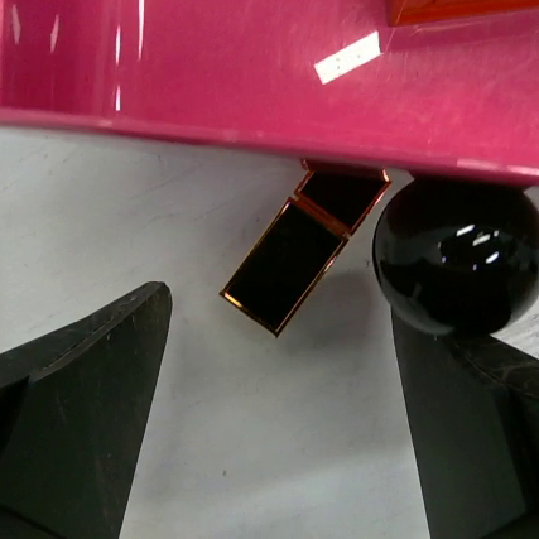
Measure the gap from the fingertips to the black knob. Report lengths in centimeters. 7.9 cm
